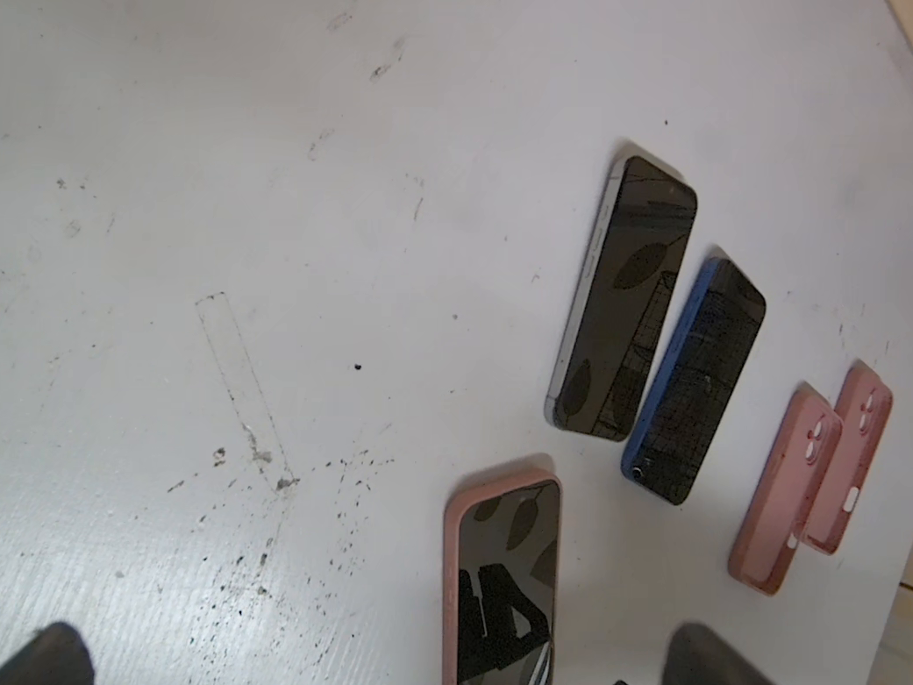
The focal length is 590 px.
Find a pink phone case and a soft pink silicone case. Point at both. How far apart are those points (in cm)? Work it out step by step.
Pink phone case: at (864, 399), depth ≈ 51.9 cm
Soft pink silicone case: at (478, 494), depth ≈ 29.8 cm
Gap in the image plane ≈ 38.1 cm
Depth gap = 51.9 - 29.8 = 22.1 cm
Distance = √(gap in the image plane² + depth gap²) = √(38.1² + 22.1²) = 44.0 cm
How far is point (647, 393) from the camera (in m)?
0.37
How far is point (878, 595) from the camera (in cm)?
61.9
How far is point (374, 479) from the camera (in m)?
0.28
